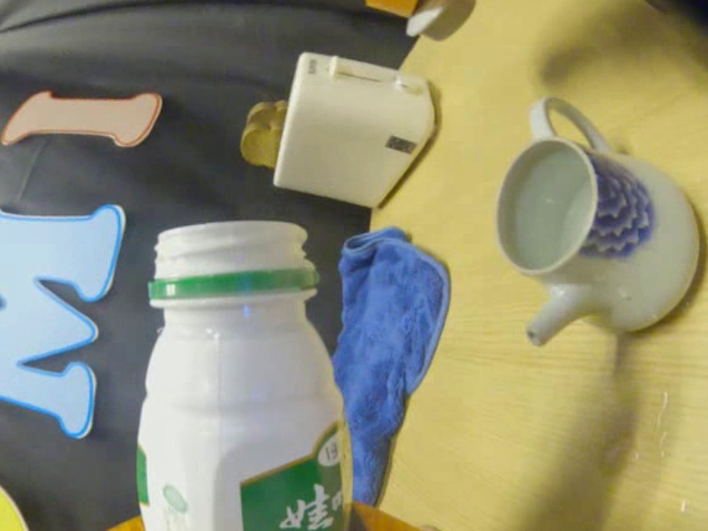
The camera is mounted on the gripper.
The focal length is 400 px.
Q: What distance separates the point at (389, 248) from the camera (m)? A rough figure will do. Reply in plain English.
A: Its depth is about 0.49 m.
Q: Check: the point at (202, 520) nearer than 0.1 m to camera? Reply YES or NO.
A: YES
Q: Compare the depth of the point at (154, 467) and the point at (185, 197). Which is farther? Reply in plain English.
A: Farther: the point at (185, 197)
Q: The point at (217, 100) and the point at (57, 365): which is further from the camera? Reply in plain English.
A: The point at (217, 100) lies farther out.
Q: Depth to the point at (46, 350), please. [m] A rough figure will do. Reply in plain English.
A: The depth is 0.44 m.
